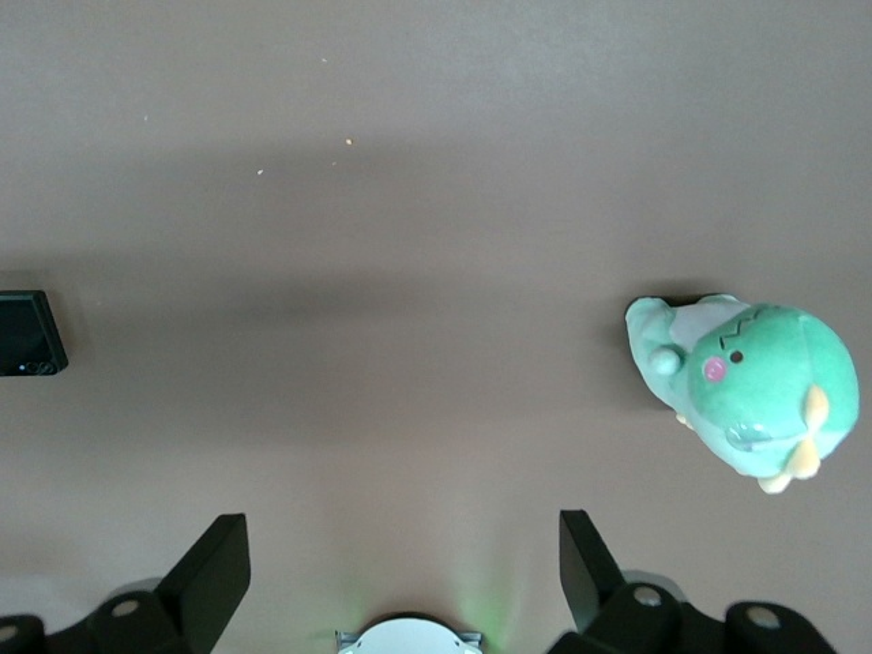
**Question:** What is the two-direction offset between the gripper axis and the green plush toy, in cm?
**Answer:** right by 21.9 / up by 0.8

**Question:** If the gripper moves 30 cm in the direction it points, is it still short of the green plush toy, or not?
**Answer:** No

